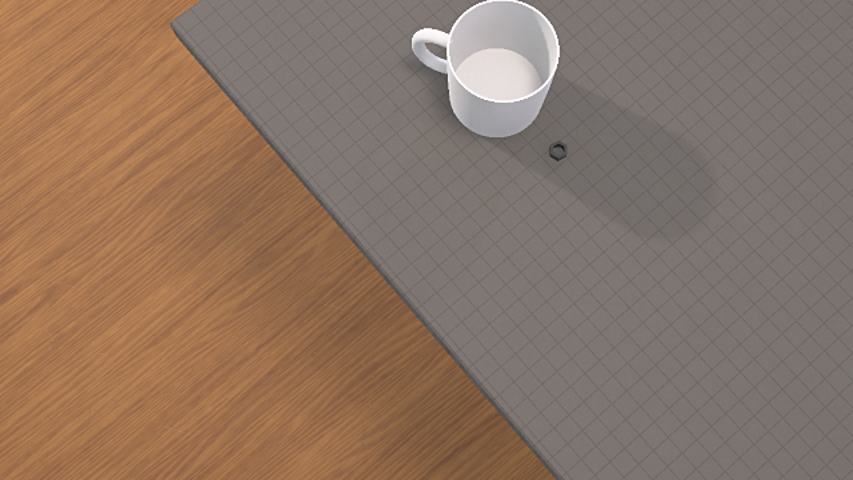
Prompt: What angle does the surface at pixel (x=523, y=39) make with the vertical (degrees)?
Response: 3°.

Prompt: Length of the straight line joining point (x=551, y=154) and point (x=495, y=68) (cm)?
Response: 8.3 cm.

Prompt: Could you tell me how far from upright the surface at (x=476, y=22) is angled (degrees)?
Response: 2°.

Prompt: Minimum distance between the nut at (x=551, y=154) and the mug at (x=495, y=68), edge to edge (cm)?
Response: 2.4 cm.

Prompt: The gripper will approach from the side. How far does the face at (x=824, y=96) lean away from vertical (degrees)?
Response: 90°.

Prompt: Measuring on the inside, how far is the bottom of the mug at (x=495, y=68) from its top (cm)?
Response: 7.4 cm.

